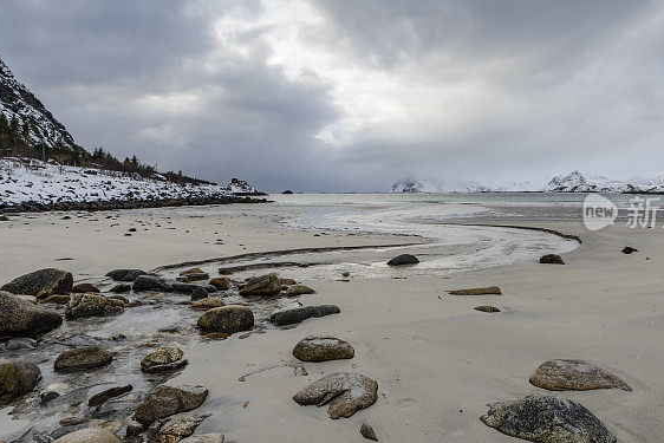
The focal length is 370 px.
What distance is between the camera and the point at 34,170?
59.1m

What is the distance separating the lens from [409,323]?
490cm

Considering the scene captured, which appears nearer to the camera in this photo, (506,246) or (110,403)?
(110,403)

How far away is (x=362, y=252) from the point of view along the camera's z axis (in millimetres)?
12503

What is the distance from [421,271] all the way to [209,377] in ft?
20.8

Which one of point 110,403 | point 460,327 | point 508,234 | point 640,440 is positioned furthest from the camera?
point 508,234

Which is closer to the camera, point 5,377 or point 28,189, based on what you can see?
point 5,377

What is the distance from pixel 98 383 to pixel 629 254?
12.6 m

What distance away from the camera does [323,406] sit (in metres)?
2.99

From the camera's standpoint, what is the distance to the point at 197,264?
34.7ft

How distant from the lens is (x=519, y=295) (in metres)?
6.20

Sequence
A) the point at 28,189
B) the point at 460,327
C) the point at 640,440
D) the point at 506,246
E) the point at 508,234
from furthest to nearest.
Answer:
1. the point at 28,189
2. the point at 508,234
3. the point at 506,246
4. the point at 460,327
5. the point at 640,440

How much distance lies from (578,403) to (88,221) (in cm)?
2463

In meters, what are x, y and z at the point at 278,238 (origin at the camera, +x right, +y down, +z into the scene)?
(-2.11, 0.69, 15.84)

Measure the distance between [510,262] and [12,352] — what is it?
9938mm

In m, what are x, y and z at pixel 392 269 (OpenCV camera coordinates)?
(1.61, 1.24, 9.33)

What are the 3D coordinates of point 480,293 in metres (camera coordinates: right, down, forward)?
(2.65, 1.28, 6.31)

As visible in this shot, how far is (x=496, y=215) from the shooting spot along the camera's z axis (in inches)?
1109

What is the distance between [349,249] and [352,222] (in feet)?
38.8

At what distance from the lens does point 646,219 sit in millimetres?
21233

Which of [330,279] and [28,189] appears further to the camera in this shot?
[28,189]

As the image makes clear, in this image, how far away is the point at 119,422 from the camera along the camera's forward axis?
3095mm

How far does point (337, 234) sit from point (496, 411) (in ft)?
48.5
